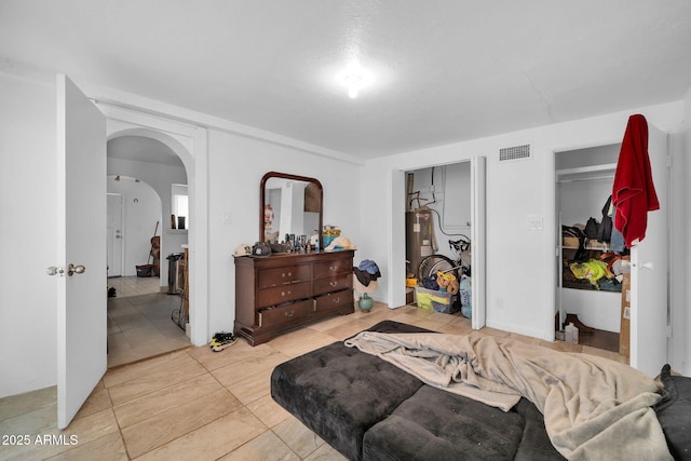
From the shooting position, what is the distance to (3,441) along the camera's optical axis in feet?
5.70

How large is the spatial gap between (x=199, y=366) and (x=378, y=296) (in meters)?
2.89

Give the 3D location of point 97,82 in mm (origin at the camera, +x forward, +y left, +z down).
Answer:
(2328, 1935, -1155)

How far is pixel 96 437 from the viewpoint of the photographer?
1768mm

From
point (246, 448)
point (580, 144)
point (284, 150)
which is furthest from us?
point (284, 150)

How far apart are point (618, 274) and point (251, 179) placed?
4207mm

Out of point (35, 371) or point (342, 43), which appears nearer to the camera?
point (342, 43)

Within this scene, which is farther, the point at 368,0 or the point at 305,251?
the point at 305,251

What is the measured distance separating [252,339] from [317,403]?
1.90m

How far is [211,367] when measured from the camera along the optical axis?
2.64 m

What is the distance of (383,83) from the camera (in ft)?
7.61

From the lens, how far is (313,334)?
134 inches

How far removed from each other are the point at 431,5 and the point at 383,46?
0.39 m

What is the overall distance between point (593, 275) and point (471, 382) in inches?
119

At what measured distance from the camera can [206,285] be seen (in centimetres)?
313

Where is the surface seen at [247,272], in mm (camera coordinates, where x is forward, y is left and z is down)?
(3197, 1048, 452)

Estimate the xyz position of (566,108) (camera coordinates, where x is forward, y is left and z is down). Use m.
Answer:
(2.77, -2.05, -1.13)

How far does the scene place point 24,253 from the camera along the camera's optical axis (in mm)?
2221

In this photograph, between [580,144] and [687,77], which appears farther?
[580,144]

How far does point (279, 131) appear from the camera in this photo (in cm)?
353

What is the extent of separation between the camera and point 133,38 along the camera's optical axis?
1.77 metres

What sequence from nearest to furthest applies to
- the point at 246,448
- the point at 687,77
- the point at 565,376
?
the point at 565,376 → the point at 246,448 → the point at 687,77

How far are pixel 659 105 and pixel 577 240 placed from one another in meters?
1.57
